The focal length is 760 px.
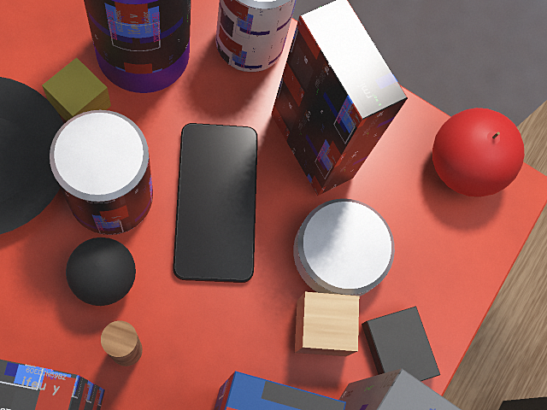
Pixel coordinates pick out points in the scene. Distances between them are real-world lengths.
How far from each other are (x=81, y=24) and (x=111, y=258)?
0.249 m

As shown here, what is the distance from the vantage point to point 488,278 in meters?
0.698

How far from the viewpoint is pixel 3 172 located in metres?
0.669

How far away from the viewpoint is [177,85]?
2.350 ft

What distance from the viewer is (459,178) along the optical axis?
2.193 ft

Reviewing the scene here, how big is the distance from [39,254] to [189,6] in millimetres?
247

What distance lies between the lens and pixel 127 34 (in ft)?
1.987

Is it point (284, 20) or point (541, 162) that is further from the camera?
point (541, 162)

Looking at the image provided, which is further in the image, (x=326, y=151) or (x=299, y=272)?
(x=299, y=272)

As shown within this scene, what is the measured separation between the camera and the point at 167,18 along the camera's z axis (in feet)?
1.964

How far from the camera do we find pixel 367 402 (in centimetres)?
53.2

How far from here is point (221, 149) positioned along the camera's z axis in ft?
2.278

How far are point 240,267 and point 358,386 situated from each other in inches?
5.70

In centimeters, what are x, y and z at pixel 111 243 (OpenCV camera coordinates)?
(-13.2, 3.1, 62.0)

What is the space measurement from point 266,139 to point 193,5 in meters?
0.154

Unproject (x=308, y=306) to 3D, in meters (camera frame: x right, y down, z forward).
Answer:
(0.028, 0.083, 0.625)

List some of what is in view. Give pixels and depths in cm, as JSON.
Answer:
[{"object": "cube", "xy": [76, 90], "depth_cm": 66.1}, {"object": "cylinder", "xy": [121, 342], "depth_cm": 56.2}, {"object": "box", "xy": [334, 96], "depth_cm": 55.6}]
